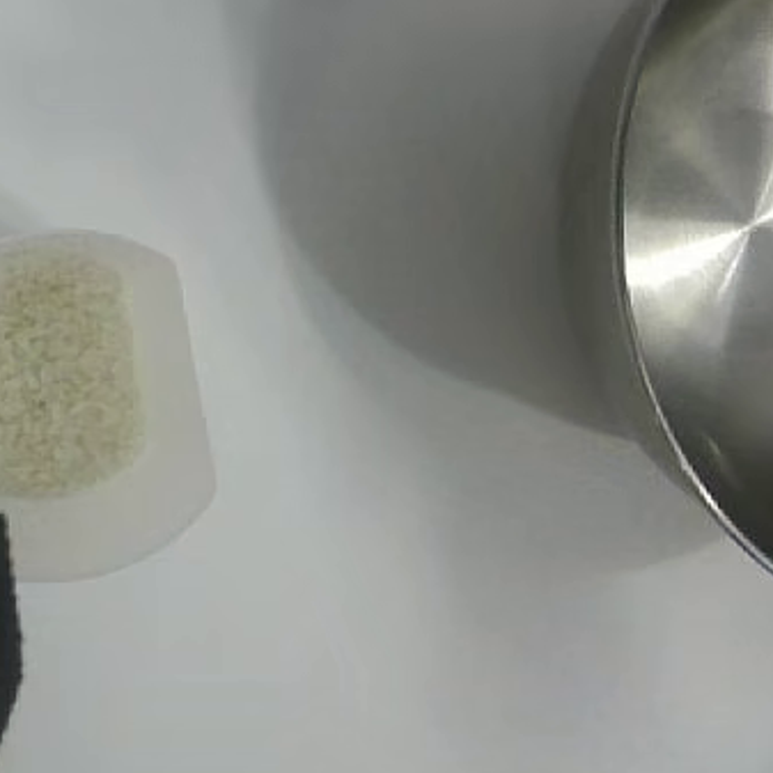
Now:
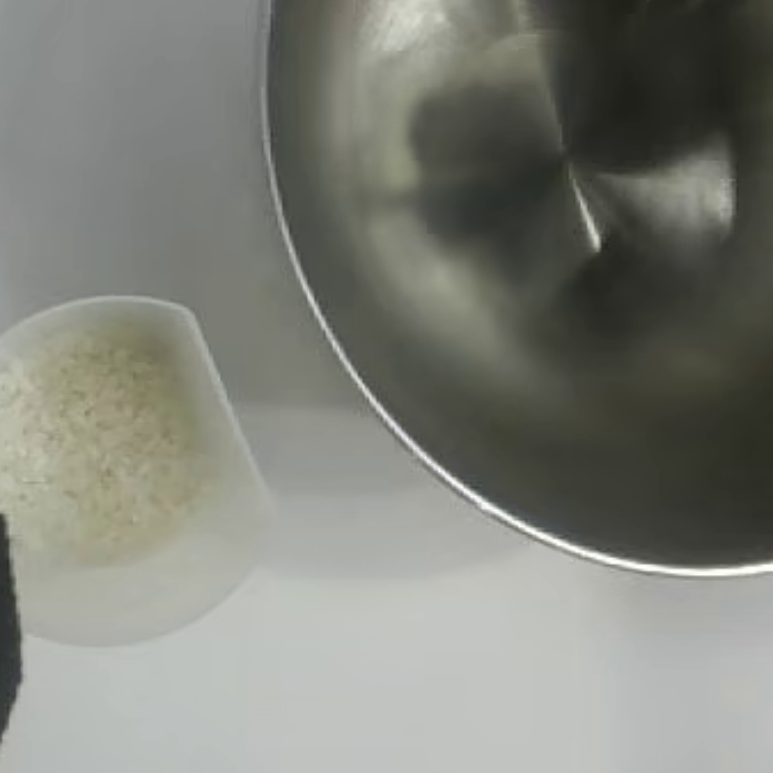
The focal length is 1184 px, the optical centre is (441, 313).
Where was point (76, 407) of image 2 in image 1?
[24, 332]
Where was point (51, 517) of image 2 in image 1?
out of view
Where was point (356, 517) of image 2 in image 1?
[273, 500]
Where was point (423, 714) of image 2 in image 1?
[295, 708]
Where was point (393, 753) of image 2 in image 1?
[257, 741]
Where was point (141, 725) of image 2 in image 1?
hidden
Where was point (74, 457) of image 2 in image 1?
[10, 383]
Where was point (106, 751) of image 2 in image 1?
out of view
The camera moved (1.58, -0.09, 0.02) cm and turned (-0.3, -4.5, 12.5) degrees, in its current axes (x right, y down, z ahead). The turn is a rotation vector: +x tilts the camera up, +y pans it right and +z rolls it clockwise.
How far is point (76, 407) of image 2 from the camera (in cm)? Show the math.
Match in image 1: (24, 332)
Lens distortion: small
Without the rotation = (24, 332) rotated by (0.3, 4.5, -12.5) degrees = (138, 403)
Disparity in x = 138 − 76 = 62 px
Pixels from centre = 138 − 441 = -303 px
Depth = (focal length × move right − pixels from centre × move ahead) / disparity = (1184 × 1.58 − (-303) × 0.02) / 62 = (1870.72 − (-6.06)) / 62 = 1876.78 / 62 = 30.3 cm
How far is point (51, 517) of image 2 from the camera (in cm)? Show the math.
Match in image 1: out of view, so can't triangulate
Depth by eye ≈ 29.8 cm
